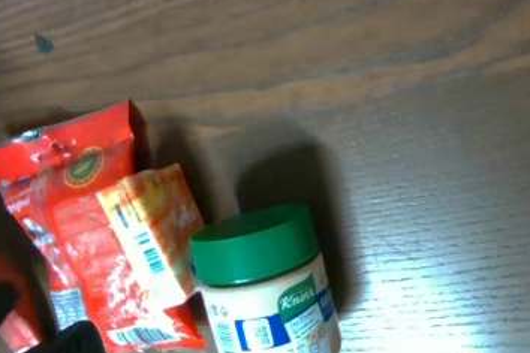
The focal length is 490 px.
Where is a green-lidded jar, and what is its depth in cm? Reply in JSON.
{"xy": [256, 252], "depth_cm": 23.2}
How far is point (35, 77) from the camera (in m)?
0.320
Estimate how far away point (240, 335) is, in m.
0.236
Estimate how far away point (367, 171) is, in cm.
27.2
